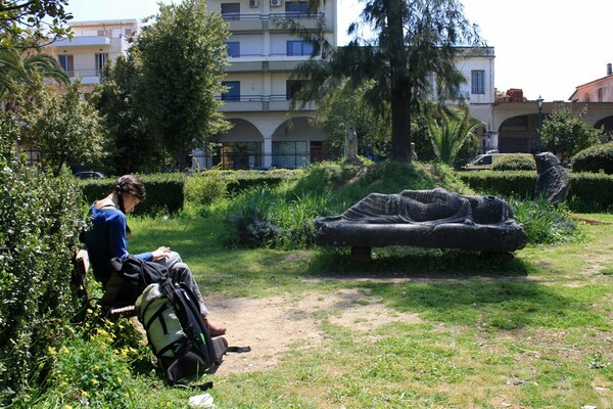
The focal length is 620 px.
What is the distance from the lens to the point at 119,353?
4.69 metres

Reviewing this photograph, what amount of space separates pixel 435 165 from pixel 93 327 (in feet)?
44.9

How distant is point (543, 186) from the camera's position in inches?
623

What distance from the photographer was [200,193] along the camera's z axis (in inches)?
682

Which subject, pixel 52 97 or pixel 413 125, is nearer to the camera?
pixel 52 97

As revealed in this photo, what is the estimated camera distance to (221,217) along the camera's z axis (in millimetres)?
14406

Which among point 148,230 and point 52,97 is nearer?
point 148,230

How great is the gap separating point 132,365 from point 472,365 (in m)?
2.62

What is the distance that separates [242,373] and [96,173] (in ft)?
79.1

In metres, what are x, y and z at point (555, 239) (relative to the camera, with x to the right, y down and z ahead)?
(4.54, 0.64, 11.35)

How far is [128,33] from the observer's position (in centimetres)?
5641

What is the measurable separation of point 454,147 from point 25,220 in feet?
70.0

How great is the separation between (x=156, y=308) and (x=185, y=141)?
2187 centimetres

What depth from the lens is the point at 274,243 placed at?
11297 millimetres

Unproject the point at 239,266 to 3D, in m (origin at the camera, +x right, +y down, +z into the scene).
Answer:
(-1.05, 0.97, 9.75)

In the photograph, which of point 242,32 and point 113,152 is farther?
point 242,32

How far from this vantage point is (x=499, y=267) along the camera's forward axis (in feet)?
28.9

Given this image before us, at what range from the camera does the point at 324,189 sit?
15.2 metres

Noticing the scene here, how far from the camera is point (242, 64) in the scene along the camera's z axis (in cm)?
4359

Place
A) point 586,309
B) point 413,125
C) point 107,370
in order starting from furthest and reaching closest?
point 413,125
point 586,309
point 107,370

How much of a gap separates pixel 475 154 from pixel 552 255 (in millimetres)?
34412

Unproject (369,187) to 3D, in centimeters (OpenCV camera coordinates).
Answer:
(153, -41, 1510)

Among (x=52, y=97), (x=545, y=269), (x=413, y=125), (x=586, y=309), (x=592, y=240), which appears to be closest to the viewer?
(x=586, y=309)
